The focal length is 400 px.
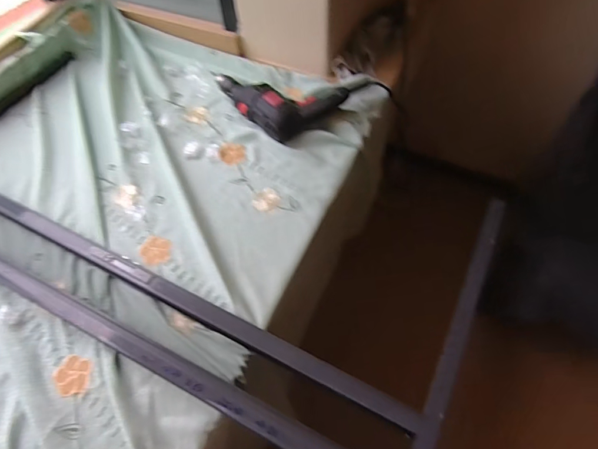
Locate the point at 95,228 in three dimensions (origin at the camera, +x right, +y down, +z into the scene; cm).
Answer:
(-40.2, 0.8, 79.3)

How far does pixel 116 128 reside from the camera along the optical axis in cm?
92.6

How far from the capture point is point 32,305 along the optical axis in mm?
721

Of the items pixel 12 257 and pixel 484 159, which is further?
pixel 484 159

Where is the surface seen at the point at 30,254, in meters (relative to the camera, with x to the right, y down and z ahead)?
(-0.516, 0.058, 0.774)

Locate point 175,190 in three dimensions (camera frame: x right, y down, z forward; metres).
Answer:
(-0.255, -0.071, 0.831)

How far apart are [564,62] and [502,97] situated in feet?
0.862

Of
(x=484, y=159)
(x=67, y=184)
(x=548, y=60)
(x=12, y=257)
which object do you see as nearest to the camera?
(x=12, y=257)

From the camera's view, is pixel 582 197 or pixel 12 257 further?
pixel 582 197

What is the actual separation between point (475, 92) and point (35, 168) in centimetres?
181.3

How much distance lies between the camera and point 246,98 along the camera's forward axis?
894 mm

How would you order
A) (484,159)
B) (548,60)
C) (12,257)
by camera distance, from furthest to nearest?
(484,159) → (548,60) → (12,257)

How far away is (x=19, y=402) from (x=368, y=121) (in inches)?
32.46

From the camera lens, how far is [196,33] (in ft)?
3.465

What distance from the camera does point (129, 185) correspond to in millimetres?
854

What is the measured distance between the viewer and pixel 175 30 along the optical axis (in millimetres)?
1067

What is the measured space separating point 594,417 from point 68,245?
1867mm

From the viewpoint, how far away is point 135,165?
2.878ft

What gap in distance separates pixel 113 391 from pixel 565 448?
1.774 meters

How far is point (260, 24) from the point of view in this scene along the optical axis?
0.972 meters

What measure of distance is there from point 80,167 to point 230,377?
57.9 cm

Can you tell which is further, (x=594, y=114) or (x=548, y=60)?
(x=548, y=60)

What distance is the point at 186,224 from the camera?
78.2 centimetres
